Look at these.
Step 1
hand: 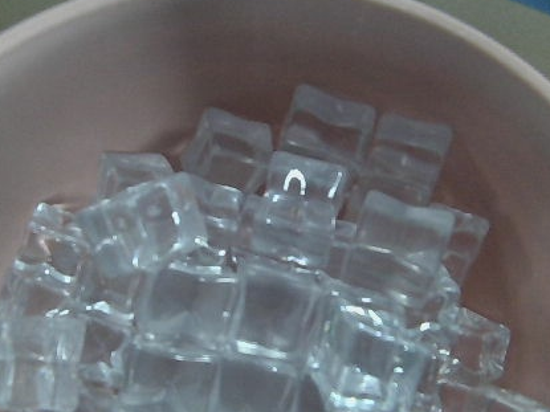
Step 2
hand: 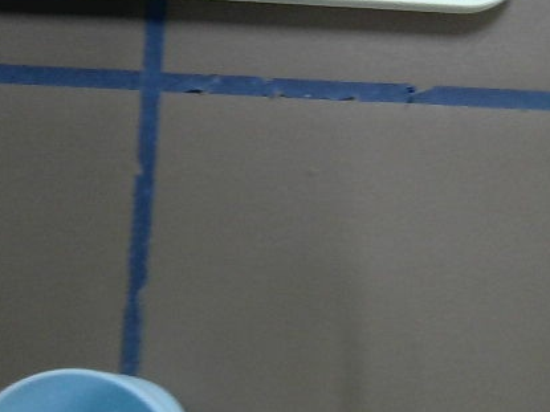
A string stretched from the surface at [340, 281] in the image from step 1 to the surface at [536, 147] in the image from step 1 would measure 6.0 centimeters.
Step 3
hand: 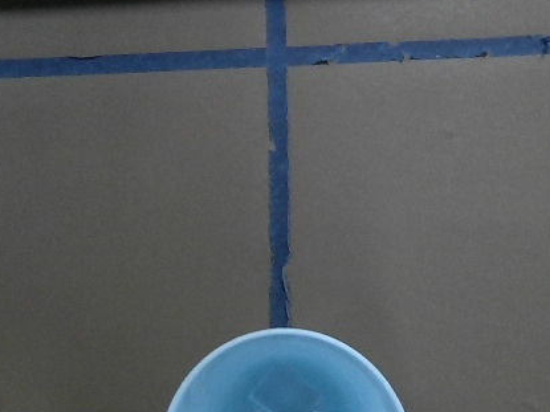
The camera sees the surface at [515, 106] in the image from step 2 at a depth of 30.1 centimeters.
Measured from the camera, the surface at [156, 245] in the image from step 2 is 28.7 centimeters away.
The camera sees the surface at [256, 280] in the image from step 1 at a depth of 16.6 centimeters.
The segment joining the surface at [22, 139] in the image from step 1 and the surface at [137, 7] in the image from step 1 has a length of 5.0 centimeters.
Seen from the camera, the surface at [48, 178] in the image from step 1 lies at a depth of 17.6 centimeters.
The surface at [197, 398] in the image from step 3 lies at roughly 20.0 centimeters from the camera.
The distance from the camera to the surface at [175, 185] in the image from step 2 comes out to 29.2 centimeters.
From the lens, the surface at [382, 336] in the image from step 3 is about 26.8 centimeters away.
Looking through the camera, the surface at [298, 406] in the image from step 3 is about 25.6 centimeters away.
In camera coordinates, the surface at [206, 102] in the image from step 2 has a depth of 30.0 centimeters.
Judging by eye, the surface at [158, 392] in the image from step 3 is 26.8 centimeters from the camera.
